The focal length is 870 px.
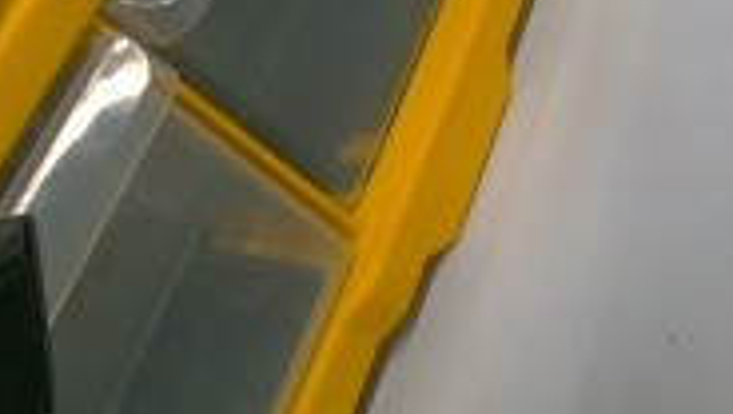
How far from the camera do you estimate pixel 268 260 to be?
0.638 ft

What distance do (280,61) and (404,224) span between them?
0.049 meters

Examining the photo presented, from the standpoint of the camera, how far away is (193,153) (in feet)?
0.586

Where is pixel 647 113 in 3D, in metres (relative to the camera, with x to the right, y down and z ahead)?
(0.069, -0.023, 0.211)

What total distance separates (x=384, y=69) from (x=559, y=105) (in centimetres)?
4.8

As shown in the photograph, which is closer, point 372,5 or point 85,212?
point 85,212

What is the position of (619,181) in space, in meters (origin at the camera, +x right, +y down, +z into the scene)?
(0.061, -0.006, 0.206)

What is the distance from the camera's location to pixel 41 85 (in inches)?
6.06

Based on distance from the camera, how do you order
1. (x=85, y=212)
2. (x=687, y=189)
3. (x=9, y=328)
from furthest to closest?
(x=687, y=189), (x=85, y=212), (x=9, y=328)

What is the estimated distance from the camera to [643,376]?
177 millimetres

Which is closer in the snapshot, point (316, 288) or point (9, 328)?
point (9, 328)

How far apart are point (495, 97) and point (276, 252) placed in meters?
0.080

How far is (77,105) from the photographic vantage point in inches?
6.05

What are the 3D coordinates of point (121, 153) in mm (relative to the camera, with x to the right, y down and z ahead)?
(-43, -9, 153)

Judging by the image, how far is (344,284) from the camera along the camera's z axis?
20.9 centimetres

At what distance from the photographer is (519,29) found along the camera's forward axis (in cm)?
25.6

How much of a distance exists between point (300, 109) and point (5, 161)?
0.073 m

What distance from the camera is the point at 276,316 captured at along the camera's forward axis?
7.75 inches

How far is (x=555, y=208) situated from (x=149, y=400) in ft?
0.346

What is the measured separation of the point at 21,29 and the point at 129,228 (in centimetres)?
4.1

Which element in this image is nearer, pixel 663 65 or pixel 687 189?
pixel 687 189

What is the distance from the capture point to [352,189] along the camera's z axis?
21.7 cm

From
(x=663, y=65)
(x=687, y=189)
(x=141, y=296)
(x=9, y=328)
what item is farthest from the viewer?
(x=663, y=65)
